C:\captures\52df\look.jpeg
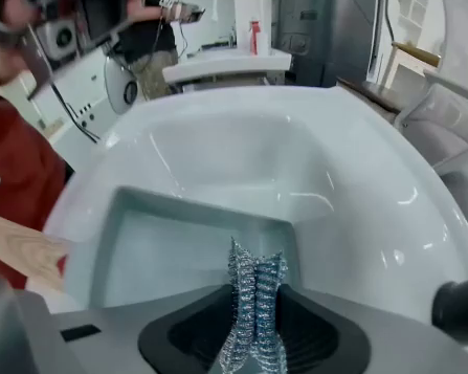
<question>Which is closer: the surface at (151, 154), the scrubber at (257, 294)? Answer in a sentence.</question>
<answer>The nearer to the camera, of the surface at (151, 154) and the scrubber at (257, 294), is the scrubber at (257, 294).</answer>
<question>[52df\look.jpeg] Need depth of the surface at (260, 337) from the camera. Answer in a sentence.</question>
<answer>The camera sees the surface at (260, 337) at a depth of 76mm.</answer>
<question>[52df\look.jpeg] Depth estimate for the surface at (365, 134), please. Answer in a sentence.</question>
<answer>The surface at (365, 134) appears at a camera distance of 140mm.</answer>
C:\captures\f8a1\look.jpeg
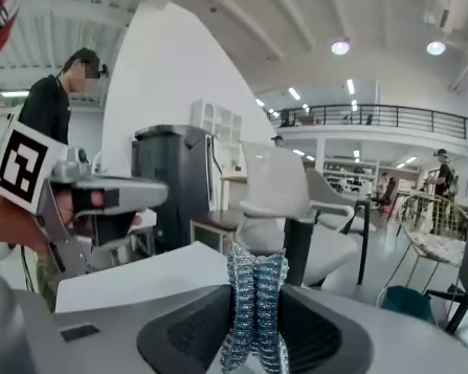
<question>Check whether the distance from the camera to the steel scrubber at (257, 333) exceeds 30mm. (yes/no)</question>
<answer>yes</answer>
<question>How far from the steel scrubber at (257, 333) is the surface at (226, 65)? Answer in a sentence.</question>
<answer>As the crow flies, the surface at (226, 65) to the steel scrubber at (257, 333) is 3890mm.</answer>
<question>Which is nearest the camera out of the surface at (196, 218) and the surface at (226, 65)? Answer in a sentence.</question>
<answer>Out of the surface at (196, 218) and the surface at (226, 65), closest to the camera is the surface at (196, 218).</answer>
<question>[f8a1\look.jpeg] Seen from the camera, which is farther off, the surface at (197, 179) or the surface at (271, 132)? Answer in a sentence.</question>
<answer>Seen from the camera, of the surface at (197, 179) and the surface at (271, 132) the further one is the surface at (271, 132).</answer>
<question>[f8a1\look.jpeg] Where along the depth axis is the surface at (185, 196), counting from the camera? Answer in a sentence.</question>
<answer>From where the picture was taken, the surface at (185, 196) is about 1195mm away.</answer>
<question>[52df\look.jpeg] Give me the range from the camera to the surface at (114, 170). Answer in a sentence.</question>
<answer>The estimated depth of the surface at (114, 170) from the camera is 170mm.</answer>
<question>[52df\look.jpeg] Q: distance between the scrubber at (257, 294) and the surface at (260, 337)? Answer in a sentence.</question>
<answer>The segment joining the scrubber at (257, 294) and the surface at (260, 337) has a length of 30mm.</answer>
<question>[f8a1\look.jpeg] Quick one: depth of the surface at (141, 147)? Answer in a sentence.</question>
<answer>The range from the camera to the surface at (141, 147) is 1333mm.</answer>
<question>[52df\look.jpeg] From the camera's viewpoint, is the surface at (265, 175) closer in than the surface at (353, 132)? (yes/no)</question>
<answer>no</answer>
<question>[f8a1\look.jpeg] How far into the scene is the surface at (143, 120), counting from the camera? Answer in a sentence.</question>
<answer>The estimated depth of the surface at (143, 120) from the camera is 1959mm.</answer>
